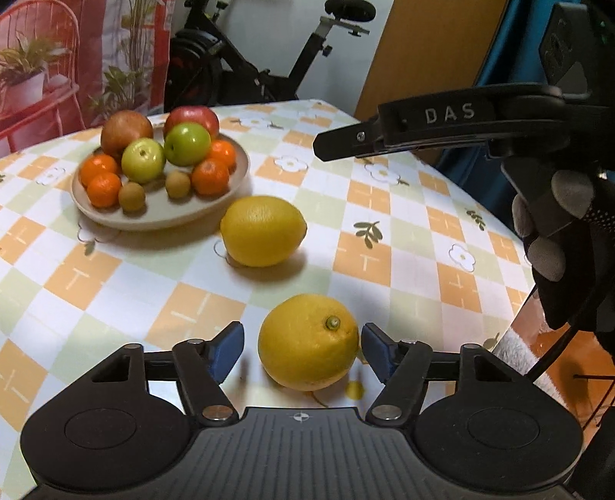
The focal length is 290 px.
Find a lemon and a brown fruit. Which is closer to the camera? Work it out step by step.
Lemon: at (308, 339), depth ≈ 12.5 cm
Brown fruit: at (127, 125), depth ≈ 24.0 cm
Comparison: 12.5 < 24.0
Answer: lemon
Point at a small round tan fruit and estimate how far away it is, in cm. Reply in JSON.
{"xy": [131, 193], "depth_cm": 21.8}
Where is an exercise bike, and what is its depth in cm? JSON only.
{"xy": [197, 79], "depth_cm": 107.5}
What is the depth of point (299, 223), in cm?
20.8
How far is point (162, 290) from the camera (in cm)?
19.3
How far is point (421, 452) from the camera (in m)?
0.046
